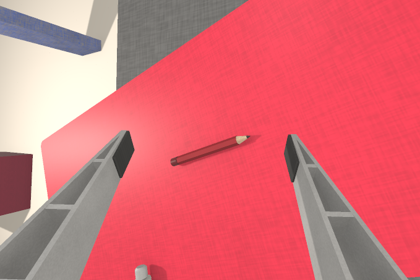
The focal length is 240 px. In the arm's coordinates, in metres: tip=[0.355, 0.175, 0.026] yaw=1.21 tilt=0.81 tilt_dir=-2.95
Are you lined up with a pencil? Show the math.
Pencil: pixel (209, 150)
Going straight down, the gripper lands at: (259, 137)
Error right in the picture ≈ -0.052 m
Error up in the picture ≈ -0.015 m
Picture right, in the arm's axes = (cos(yaw), sin(yaw)) = (cos(1.21), sin(1.21)) = (0.353, 0.936)
Picture up, in the arm's axes = (-sin(yaw), cos(yaw)) = (-0.936, 0.353)
Move = error right × picture right + error up × picture up = -0.052 × (0.353, 0.936) + (-0.015) × (-0.936, 0.353) = (-0.004, -0.054) m
Target = tip + move = (0.355, 0.175) + (-0.004, -0.054) = (0.351, 0.121) m
Distance to move = √((-0.004)² + (-0.054)²) = 0.054 m
Lined up (within 0.02 m)? 0.054 ≥ 0.02, so no
